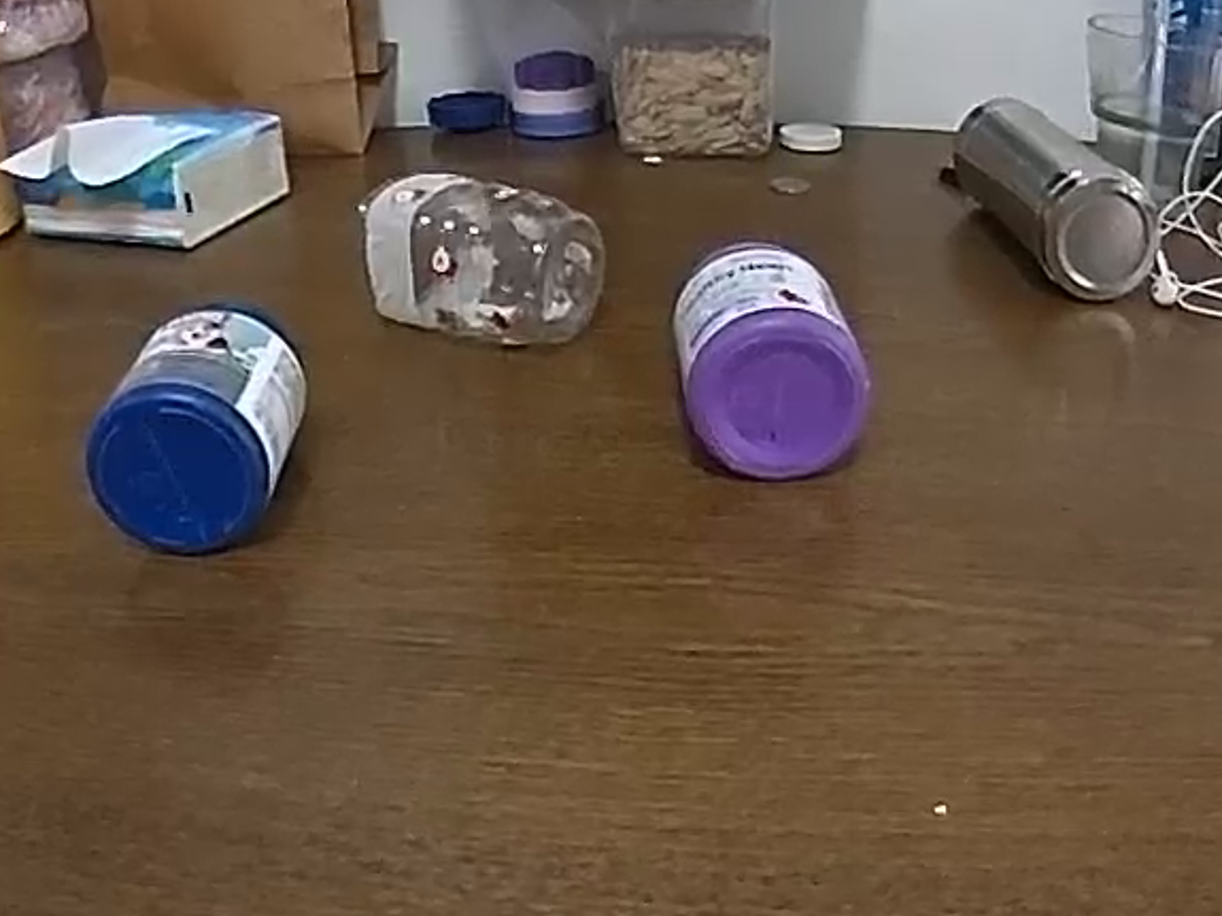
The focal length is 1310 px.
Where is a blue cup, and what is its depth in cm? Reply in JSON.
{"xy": [196, 426], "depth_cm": 40.7}
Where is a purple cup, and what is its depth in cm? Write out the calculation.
Pixel: (770, 362)
Edges: (678, 375), (861, 349)
Size in the image = √((861 − 678)² + (375 − 349)²) = 185 px
Real size ≈ 6.2 cm
Depth = focal length × real size / size in the image = 1310 × 6.2 / 185 = 43.9 cm
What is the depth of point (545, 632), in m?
0.382
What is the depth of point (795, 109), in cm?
83.1
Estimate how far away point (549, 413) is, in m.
0.496
